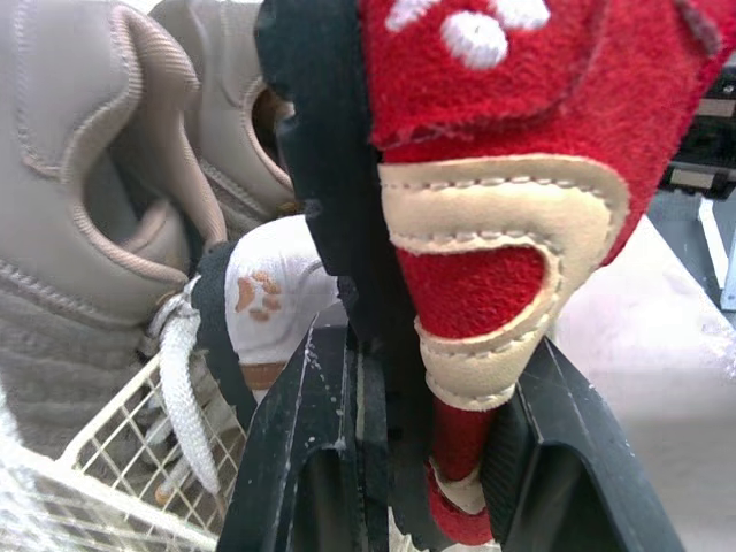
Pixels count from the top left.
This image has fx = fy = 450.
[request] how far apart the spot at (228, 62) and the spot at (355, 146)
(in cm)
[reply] Looks like 14.7 cm.
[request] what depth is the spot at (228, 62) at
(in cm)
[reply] Depth: 17.9 cm.
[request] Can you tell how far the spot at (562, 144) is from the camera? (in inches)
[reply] The spot at (562, 144) sits about 2.0 in away.
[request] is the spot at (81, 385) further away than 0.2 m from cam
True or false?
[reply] False
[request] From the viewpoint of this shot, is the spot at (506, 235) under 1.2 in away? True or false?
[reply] False
